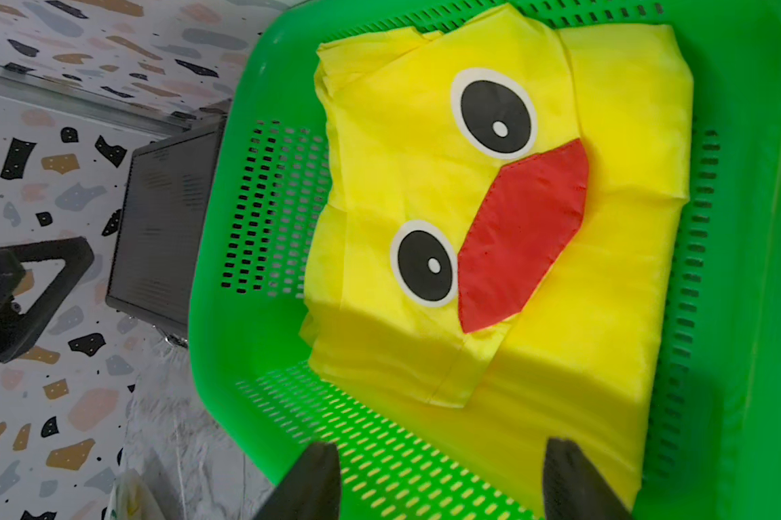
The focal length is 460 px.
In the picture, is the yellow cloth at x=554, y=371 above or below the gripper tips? above
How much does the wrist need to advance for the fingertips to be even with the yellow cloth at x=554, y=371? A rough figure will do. roughly 11 centimeters
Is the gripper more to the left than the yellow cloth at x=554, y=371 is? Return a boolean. true
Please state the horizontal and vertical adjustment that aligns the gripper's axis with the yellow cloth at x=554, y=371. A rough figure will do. 5 centimeters to the right, 8 centimeters down
